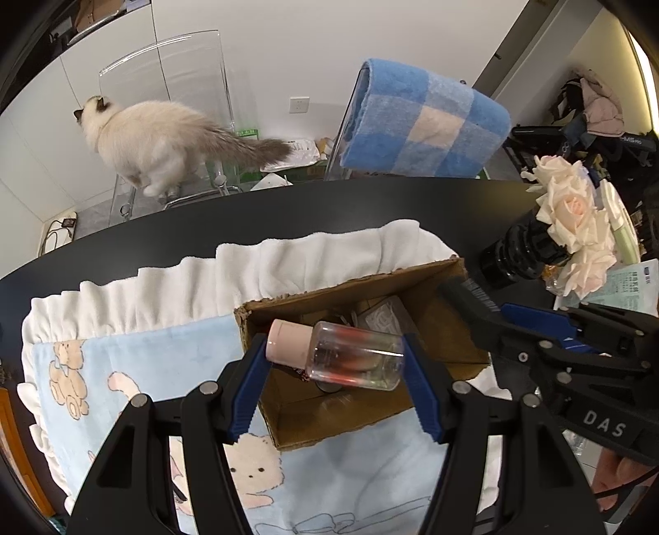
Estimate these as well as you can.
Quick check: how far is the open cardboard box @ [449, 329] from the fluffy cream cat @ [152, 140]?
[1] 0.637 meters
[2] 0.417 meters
[1] 0.637 meters
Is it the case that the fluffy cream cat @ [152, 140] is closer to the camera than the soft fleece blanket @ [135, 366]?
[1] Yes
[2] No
[2] No
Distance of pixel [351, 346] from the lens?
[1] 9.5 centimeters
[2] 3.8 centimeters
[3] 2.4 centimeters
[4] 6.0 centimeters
[1] 9.5 centimeters
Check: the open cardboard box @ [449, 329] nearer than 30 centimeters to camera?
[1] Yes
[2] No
[1] Yes
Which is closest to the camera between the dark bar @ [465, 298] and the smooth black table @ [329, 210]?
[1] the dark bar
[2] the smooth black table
[1] the dark bar
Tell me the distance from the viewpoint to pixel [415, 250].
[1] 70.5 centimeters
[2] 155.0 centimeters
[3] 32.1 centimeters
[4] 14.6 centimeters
[3] 32.1 centimeters
